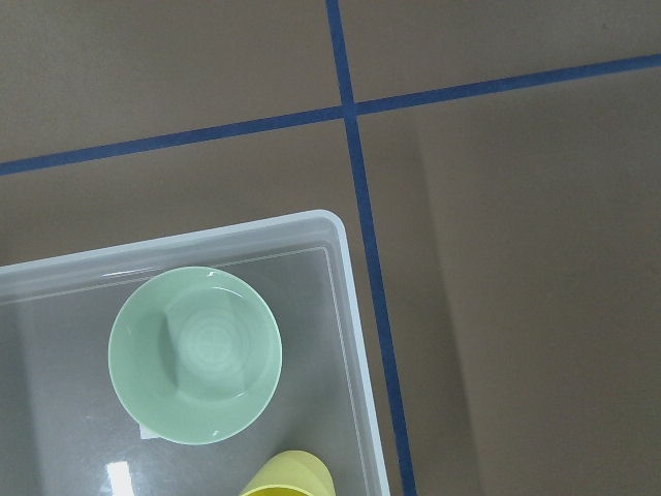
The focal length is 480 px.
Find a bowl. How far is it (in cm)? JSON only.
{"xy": [196, 346], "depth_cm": 36.4}
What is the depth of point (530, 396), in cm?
35.8
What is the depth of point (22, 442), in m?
0.365
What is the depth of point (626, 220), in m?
0.360
